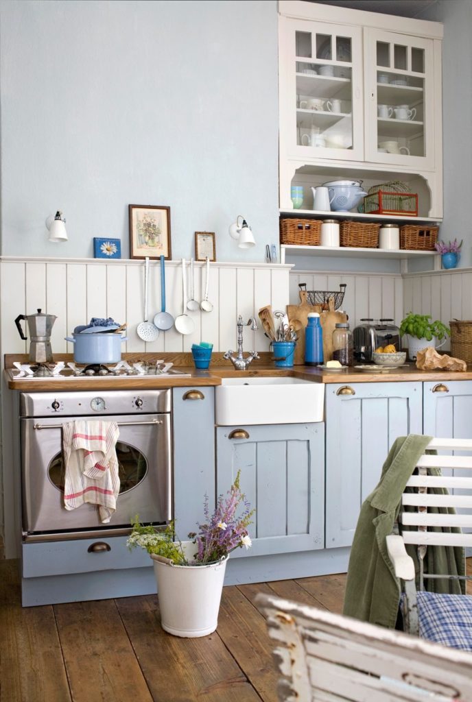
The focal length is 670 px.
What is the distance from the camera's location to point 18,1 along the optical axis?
3137 millimetres

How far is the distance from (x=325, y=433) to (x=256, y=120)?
1.70 m

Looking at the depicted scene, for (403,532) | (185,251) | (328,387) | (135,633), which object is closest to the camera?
(403,532)

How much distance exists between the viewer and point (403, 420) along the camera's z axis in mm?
2996

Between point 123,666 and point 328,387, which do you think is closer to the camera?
point 123,666

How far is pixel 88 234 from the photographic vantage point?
10.7 ft

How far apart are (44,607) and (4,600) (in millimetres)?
174

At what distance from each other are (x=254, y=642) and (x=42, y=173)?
7.46ft

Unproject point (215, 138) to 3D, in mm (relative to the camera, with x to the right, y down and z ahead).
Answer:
(-108, -1094, 3449)

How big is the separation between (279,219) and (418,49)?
129 centimetres

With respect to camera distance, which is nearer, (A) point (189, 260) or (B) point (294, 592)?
(B) point (294, 592)

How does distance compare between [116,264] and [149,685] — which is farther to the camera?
[116,264]

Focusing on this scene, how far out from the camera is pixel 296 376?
3125 mm

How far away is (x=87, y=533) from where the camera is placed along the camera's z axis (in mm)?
2609

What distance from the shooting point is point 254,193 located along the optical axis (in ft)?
11.5

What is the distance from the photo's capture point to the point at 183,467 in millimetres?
2744

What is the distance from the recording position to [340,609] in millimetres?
2584

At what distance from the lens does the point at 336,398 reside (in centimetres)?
290

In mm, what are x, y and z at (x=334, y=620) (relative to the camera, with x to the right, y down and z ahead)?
(102, 278, 692)

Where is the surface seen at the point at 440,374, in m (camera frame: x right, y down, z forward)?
(0.93, 0.11, 3.03)

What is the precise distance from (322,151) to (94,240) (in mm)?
1308

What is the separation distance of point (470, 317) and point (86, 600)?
7.75 feet

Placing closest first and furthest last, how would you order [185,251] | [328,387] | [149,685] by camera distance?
[149,685], [328,387], [185,251]
